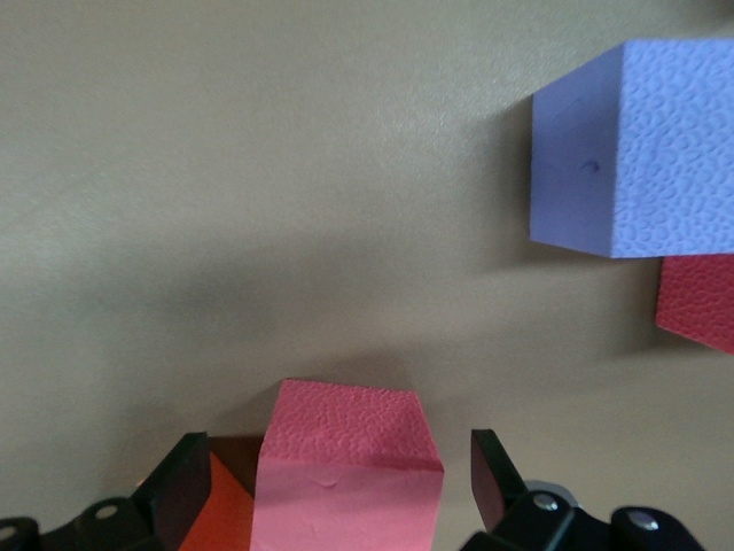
<question>The surface at (452, 78) to the red cube @ (343, 475), how far (cm)? Roughly is fine.</question>
<answer>about 15 cm</answer>
<question>The surface at (151, 481) to the surface at (124, 532), how far (cm)? Roughly is fine.</question>
<answer>about 2 cm</answer>
<question>The surface at (49, 69) to the surface at (647, 388), how far (cm)? Roughly is fine.</question>
<answer>about 28 cm</answer>
